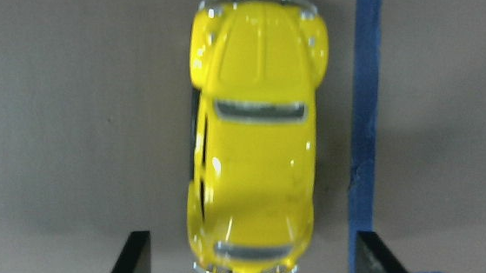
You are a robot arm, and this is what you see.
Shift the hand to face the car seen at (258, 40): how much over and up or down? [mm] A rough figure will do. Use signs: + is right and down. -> 1, -81
